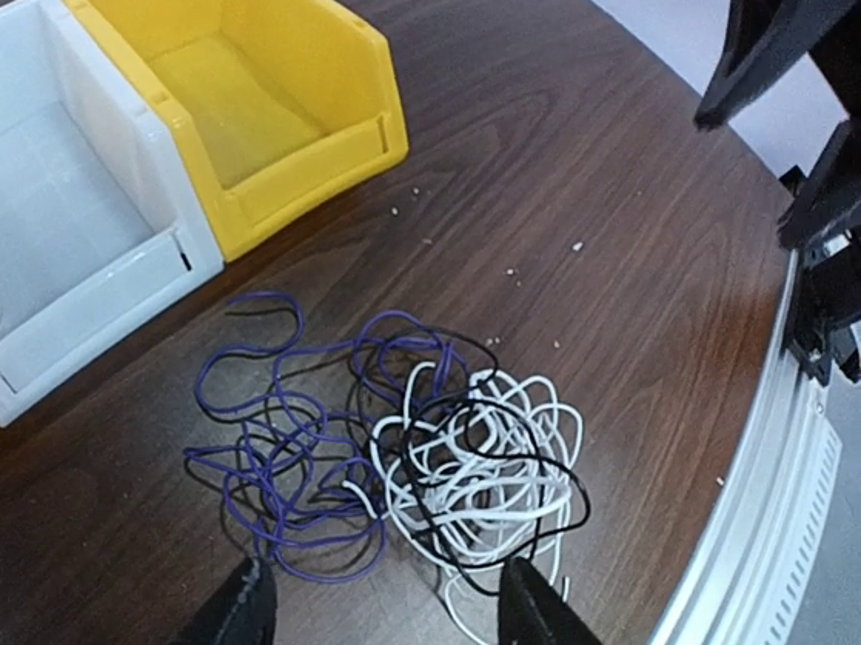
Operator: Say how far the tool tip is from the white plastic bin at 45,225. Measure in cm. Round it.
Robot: 24cm
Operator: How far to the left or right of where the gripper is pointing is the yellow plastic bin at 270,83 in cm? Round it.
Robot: Left by 7cm
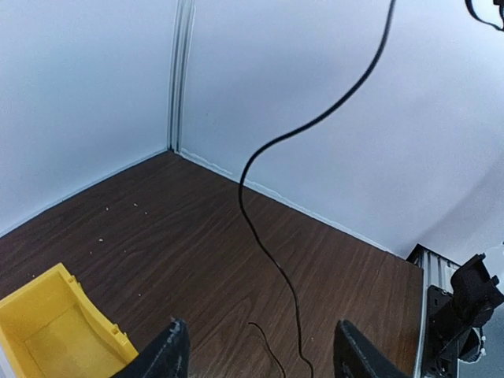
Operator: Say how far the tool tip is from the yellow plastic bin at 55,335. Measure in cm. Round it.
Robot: 33cm
